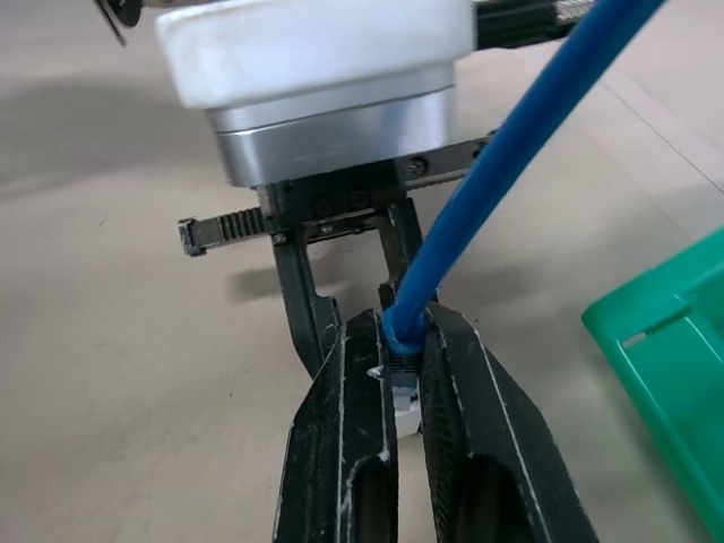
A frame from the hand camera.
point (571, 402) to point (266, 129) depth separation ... 6.4 cm
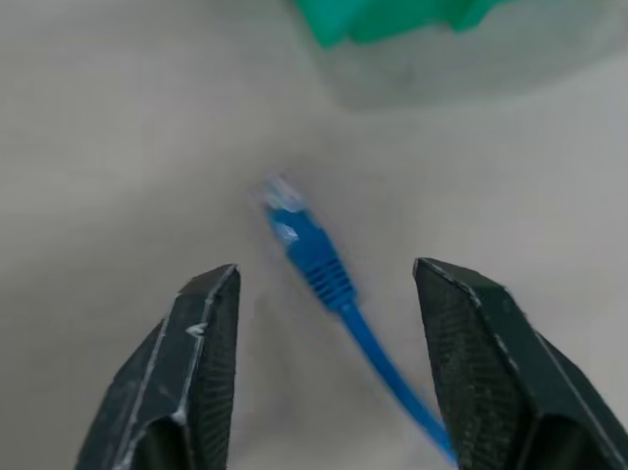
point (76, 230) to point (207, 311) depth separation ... 3.9 cm
